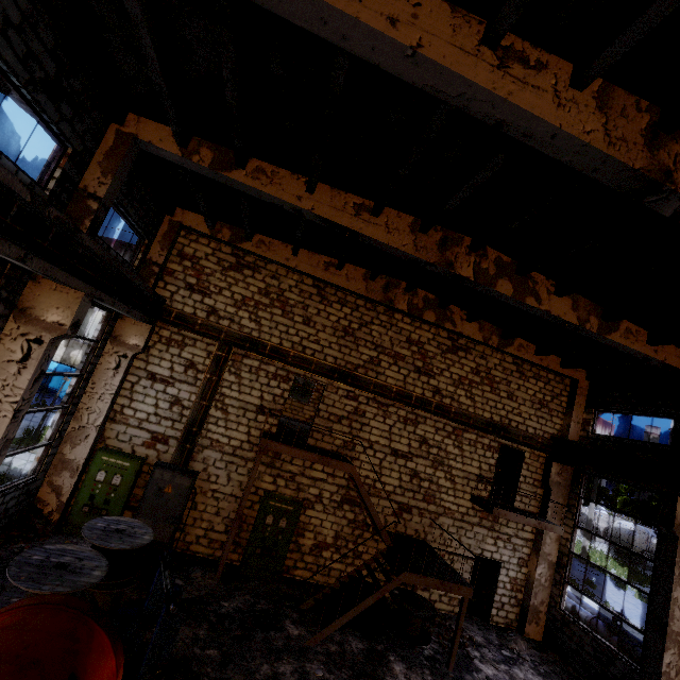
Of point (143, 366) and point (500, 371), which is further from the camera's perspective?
point (500, 371)

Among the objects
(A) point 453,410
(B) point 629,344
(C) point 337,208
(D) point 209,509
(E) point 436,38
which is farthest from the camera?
(A) point 453,410

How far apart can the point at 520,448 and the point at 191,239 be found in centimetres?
1517

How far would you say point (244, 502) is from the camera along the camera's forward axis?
10.3m

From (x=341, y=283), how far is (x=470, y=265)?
16.5ft

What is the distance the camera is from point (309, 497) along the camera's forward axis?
39.3 feet

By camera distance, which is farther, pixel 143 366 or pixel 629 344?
pixel 143 366

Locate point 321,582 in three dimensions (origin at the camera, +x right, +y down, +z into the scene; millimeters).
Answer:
(-642, 8385, 11742)

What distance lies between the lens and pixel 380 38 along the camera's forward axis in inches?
157

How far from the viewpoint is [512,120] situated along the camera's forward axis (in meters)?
4.45

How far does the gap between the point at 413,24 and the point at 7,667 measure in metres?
8.56

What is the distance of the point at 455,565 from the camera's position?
12.8 meters

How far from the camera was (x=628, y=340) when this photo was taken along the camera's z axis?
991cm

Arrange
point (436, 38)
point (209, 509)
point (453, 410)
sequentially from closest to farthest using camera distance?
point (436, 38)
point (209, 509)
point (453, 410)

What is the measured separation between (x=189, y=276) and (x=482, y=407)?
1232 cm

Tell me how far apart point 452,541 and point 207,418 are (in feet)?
33.4

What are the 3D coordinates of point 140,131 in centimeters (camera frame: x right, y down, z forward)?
(-445, -467, 760)

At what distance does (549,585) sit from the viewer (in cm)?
1315

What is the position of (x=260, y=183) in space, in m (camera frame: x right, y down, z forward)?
(-1.88, -3.71, 8.05)

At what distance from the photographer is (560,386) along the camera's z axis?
14.8 m

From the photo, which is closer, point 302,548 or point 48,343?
point 48,343

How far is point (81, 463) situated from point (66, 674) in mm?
7827

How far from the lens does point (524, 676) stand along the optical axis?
10.3 meters
